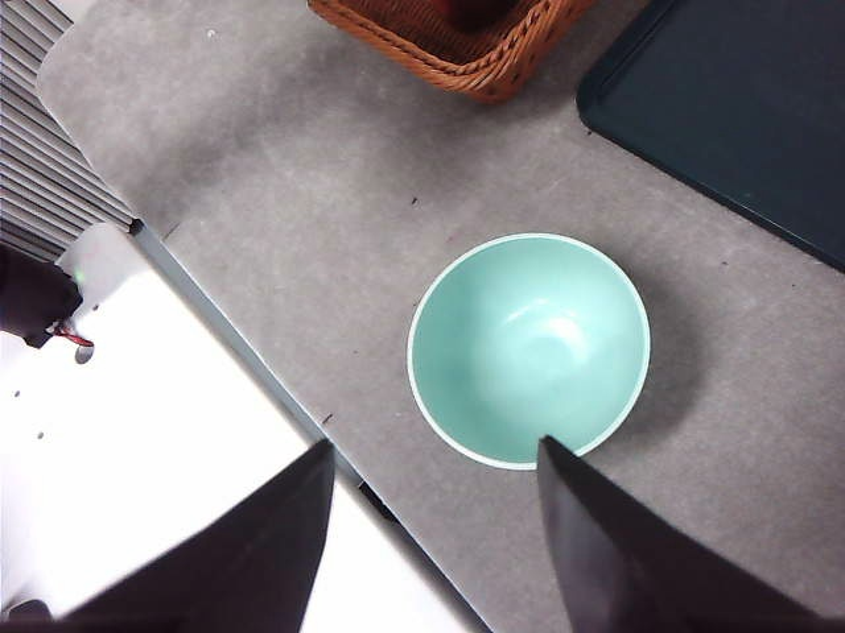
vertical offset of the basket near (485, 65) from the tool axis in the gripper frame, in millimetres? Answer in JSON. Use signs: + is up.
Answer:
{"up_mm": 82}
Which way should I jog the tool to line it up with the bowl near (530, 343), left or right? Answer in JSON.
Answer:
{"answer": "right"}
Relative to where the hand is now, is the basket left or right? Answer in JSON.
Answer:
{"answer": "right"}
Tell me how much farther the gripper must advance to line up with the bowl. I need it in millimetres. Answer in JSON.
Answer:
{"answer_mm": 212}
